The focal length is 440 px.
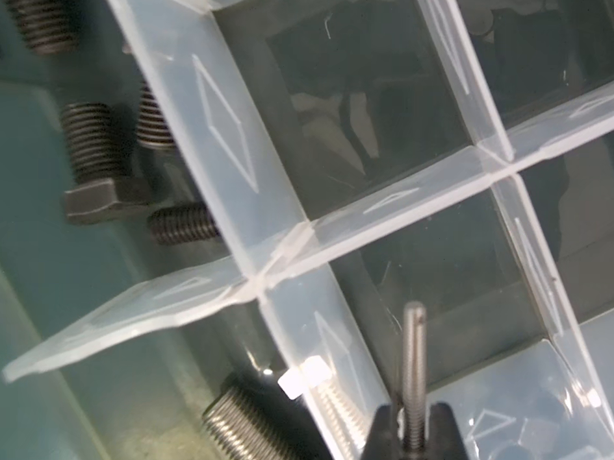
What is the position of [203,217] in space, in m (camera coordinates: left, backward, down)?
(0.031, -0.150, -0.004)

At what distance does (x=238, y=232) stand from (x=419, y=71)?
79mm

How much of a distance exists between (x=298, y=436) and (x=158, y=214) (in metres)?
0.091

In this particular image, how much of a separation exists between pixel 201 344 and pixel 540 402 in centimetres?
11.8

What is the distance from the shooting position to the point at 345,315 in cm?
15.6

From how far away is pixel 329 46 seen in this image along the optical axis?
14.2 cm

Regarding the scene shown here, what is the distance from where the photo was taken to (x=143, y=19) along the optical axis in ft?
0.333

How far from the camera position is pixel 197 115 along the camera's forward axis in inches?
4.28

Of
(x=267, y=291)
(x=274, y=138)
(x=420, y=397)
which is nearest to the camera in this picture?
(x=420, y=397)

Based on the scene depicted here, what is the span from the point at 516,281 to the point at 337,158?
7.6 cm

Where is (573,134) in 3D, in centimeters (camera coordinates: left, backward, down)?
(-5.7, -8.3, -1.9)

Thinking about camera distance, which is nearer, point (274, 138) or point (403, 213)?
point (403, 213)

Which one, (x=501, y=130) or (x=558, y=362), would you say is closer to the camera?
(x=501, y=130)

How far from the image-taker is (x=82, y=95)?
162 millimetres

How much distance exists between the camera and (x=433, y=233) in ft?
0.495

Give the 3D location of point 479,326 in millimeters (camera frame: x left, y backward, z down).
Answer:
(-64, -155, 33)

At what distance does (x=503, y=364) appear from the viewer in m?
0.151

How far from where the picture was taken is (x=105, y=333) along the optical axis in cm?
11.7

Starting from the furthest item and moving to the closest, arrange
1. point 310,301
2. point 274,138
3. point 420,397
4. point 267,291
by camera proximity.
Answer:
point 274,138 > point 310,301 > point 267,291 > point 420,397

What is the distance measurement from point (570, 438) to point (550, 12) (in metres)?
0.121

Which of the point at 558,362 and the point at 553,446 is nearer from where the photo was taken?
the point at 553,446

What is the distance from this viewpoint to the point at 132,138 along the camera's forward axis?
6.34 inches

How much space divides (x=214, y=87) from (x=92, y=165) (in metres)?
0.051
